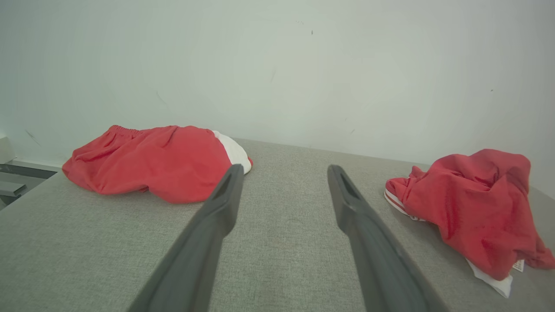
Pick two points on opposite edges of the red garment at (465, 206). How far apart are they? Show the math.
Actual size: about 15.6 cm
Endpoints: (452, 154), (482, 270)
Size in the image = sqrt((482 - 452)^2 + (270 - 154)^2) = 120 px
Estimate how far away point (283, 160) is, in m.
0.401
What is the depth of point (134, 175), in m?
0.272
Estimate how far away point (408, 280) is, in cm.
5.5
